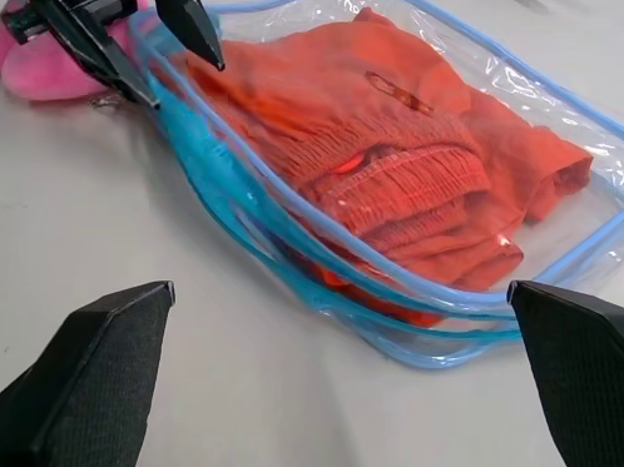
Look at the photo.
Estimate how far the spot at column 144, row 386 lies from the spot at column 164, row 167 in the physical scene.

19.0 centimeters

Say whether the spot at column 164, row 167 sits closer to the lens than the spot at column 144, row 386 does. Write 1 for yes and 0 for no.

0

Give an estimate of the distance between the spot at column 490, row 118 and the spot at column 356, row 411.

16.3 centimeters

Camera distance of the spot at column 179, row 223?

23.4 centimeters

